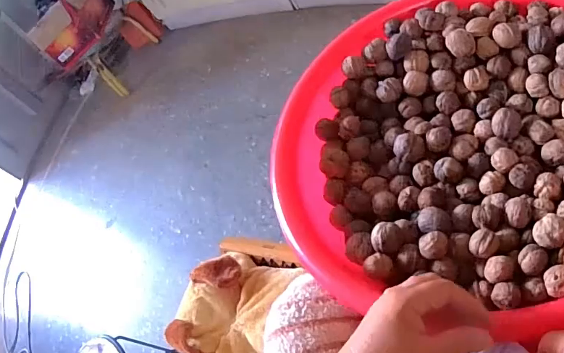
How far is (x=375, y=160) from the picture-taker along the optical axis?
1.923 feet

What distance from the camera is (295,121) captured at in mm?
604

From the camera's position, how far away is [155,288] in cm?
131.8

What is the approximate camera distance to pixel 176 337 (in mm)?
648

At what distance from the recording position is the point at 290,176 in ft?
1.835

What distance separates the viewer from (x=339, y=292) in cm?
45.1

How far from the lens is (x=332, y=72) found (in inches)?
24.78
